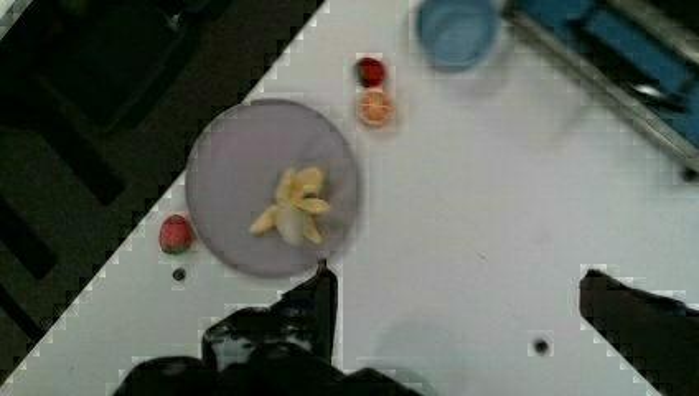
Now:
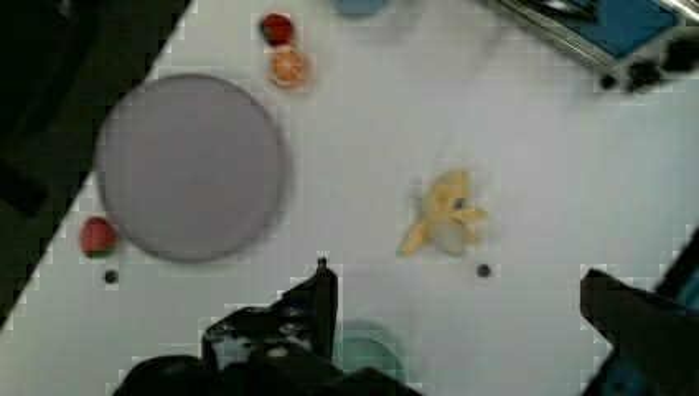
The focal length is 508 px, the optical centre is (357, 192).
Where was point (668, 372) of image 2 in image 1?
on the gripper
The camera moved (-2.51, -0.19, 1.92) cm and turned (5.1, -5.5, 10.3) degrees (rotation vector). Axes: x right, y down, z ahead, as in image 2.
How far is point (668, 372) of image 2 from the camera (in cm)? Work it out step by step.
Match in image 1: it moves with the camera, so can't triangulate
Estimated depth ≈ 12.8 cm
